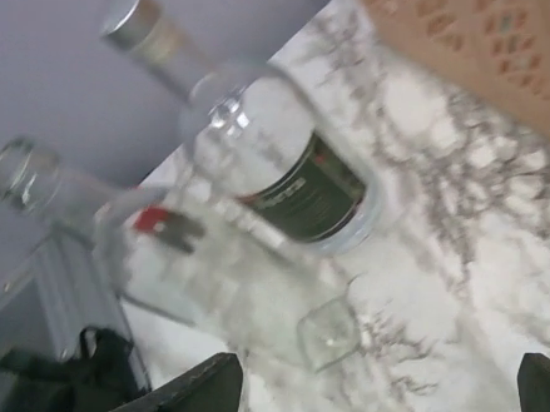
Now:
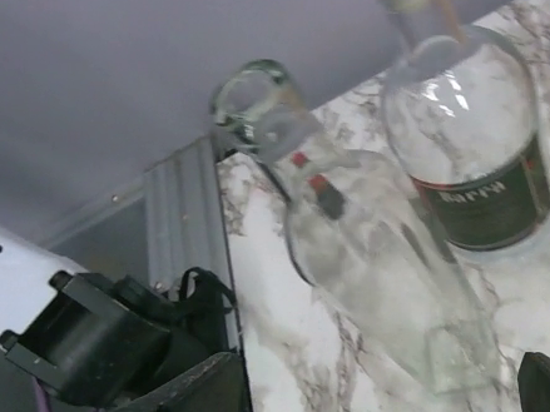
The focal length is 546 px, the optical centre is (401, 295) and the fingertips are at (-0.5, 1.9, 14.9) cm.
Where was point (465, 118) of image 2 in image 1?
[248, 134]
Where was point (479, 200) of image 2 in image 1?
[288, 199]
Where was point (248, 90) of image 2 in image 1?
[8, 166]
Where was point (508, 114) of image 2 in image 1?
[284, 121]
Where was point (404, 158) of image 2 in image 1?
[215, 181]
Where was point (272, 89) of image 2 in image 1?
[24, 159]
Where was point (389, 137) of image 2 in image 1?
[194, 168]
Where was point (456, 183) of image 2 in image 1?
[263, 190]
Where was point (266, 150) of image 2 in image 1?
[39, 209]
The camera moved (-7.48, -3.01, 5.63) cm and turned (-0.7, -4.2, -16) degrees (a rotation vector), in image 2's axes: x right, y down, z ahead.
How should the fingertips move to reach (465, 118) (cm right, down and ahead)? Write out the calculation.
Same point in image 1: (248, 134)
Lens distortion: small
Without the rotation = (248, 134) rotated by (0.7, 4.2, 16) degrees = (340, 99)
Shift in x = 340 − 465 = -125 px
Pixels from centre = 340 − 401 = -61 px
Depth = (focal length × move right − pixels from centre × move ahead) ÷ shift = (546 × (-7.48) − (-61) × 5.63) ÷ (-125) = (-4084.08 − (-343.43)) ÷ (-125) = -3740.65 ÷ (-125) = 29.9 cm
Right of the camera = (x − centre x) × depth ÷ focal length = (465 − 401) × 29.9 ÷ 546 = 3.5 cm
Down from the camera = (y − centre y) × depth ÷ focal length = (118 − 295) × 29.9 ÷ 546 = -9.7 cm
Offset = (right, down, depth) − fingertips = (3.5, -9.7, 29.9) − (-0.5, 1.9, 14.9) = (4.0, -11.6, 15.0) cm
Between the fingers? no
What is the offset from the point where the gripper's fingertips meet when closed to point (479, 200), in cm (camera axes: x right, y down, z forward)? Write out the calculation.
Same point in image 1: (288, 199)
Lens distortion: small
Without the rotation = (288, 199) rotated by (0.7, 4.2, 16) degrees = (360, 172)
Shift in x = 360 − 479 = -119 px
Pixels from centre = 360 − 401 = -41 px
Depth = (focal length × move right − pixels from centre × move ahead) ÷ shift = (546 × (-7.48) − (-41) × 5.63) ÷ (-119) = (-4084.08 − (-230.83)) ÷ (-119) = -3853.25 ÷ (-119) = 32.4 cm
Right of the camera = (x − centre x) × depth ÷ focal length = (479 − 401) × 32.4 ÷ 546 = 4.6 cm
Down from the camera = (y − centre y) × depth ÷ focal length = (200 − 295) × 32.4 ÷ 546 = -5.6 cm
Offset = (right, down, depth) − fingertips = (4.6, -5.6, 32.4) − (-0.5, 1.9, 14.9) = (5.1, -7.5, 17.5) cm
Between the fingers? no
